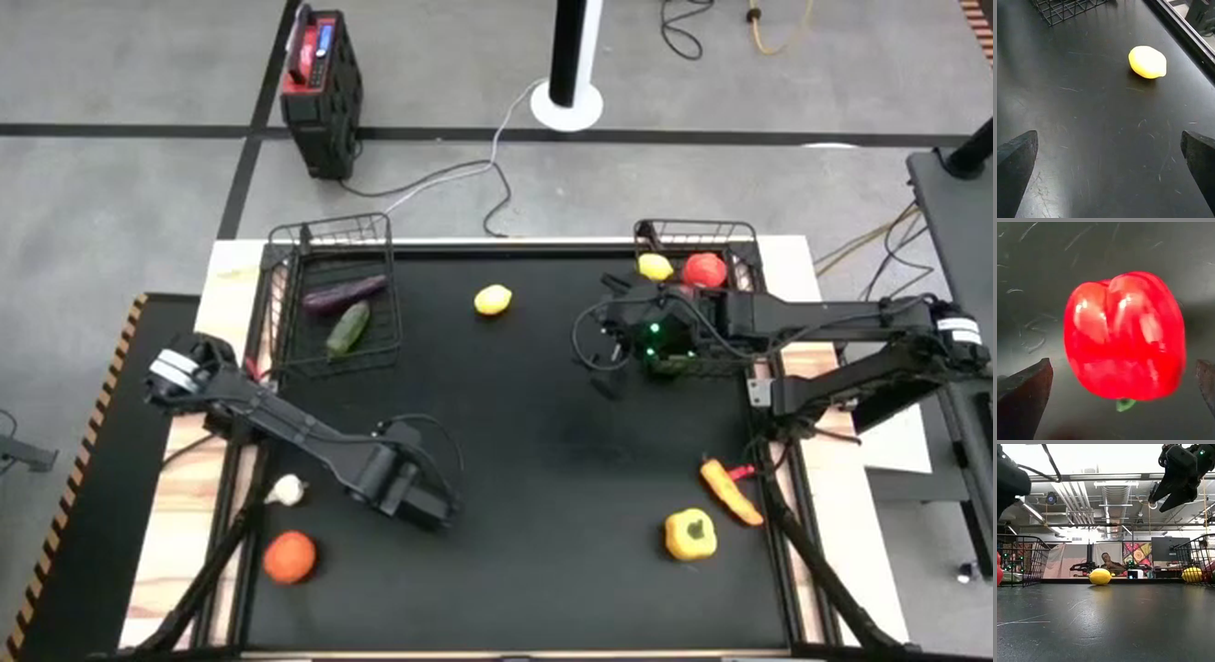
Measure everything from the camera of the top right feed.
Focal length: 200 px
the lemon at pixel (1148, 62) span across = 61 mm
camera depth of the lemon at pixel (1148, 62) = 327 mm
